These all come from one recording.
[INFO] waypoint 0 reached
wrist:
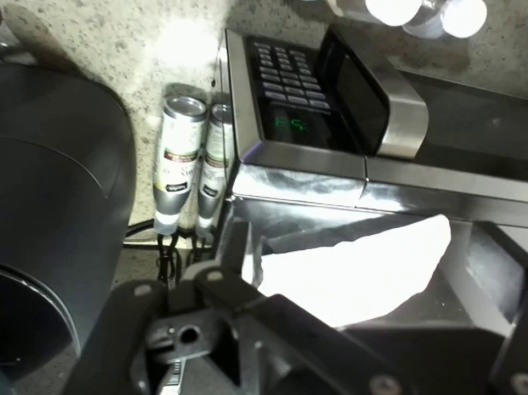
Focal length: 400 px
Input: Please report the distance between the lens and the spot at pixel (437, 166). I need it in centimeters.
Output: 30.6cm
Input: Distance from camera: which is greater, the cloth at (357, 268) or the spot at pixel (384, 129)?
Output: the cloth at (357, 268)
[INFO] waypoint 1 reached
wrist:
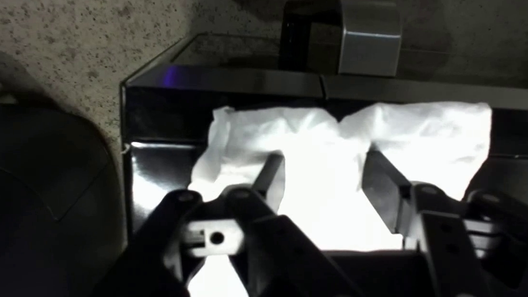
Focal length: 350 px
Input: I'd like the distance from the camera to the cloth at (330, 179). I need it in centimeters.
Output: 16.4cm
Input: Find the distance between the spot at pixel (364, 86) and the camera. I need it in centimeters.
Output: 17.1cm
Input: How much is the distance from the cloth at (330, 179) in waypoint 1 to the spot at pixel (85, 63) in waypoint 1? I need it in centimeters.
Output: 36.1cm
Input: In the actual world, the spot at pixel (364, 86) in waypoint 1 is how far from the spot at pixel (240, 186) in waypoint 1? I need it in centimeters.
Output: 8.2cm
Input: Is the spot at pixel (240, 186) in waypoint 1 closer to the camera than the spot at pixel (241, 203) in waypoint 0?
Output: yes
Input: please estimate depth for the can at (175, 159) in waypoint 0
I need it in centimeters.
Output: 51.9cm
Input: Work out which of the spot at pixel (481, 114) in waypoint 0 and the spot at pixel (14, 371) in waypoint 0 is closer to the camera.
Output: the spot at pixel (14, 371) in waypoint 0
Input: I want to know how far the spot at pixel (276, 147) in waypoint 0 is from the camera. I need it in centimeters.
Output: 26.5cm
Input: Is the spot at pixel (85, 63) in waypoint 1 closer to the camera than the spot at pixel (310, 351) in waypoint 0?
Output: no
